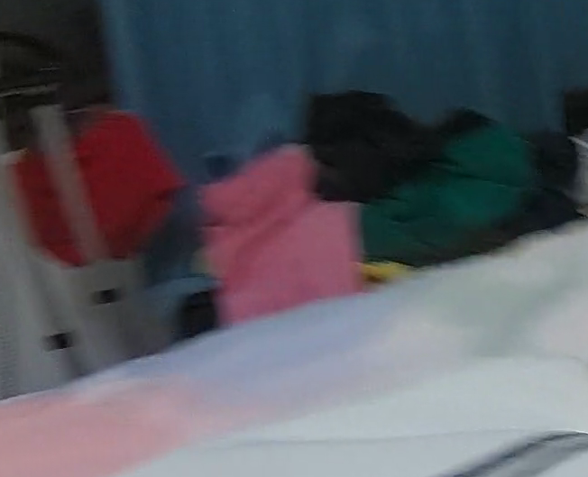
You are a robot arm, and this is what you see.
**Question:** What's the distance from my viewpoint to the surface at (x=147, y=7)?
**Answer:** About 1.485 m.

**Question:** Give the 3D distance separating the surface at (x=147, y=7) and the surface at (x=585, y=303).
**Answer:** About 1.325 m.

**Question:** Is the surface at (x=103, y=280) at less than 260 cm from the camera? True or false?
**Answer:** True.

